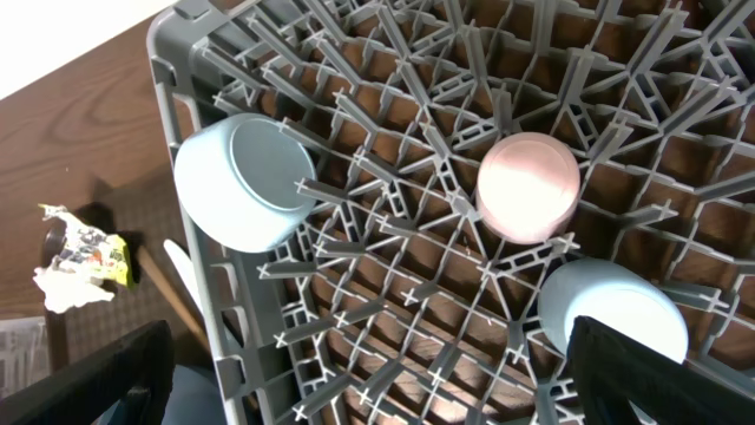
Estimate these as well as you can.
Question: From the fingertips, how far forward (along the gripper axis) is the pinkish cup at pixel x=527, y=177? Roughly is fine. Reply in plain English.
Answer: Along the tool axis, the pinkish cup at pixel x=527, y=177 sits beyond the tool tip by 6 inches.

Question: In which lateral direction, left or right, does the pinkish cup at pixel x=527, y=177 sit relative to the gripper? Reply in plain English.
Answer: From the hand's current position, the pinkish cup at pixel x=527, y=177 is to the right.

